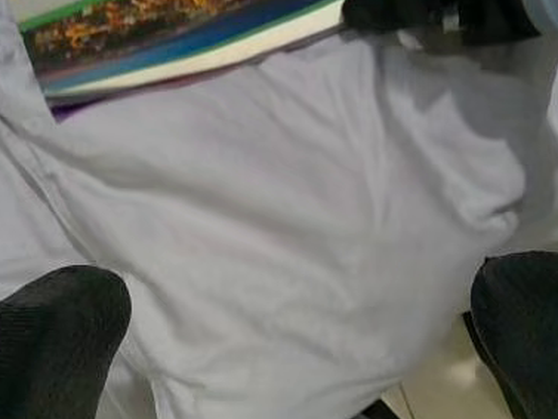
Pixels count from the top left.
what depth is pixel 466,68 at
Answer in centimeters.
Approximately 33 centimeters.
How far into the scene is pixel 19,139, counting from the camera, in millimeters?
Pixel 19,139 sits about 327 millimeters away.
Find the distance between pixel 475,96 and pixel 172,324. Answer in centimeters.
I'd say 20 centimeters.
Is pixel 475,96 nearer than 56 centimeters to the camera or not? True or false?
true
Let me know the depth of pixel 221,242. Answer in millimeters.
Depth: 296 millimeters.
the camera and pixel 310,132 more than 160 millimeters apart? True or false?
true
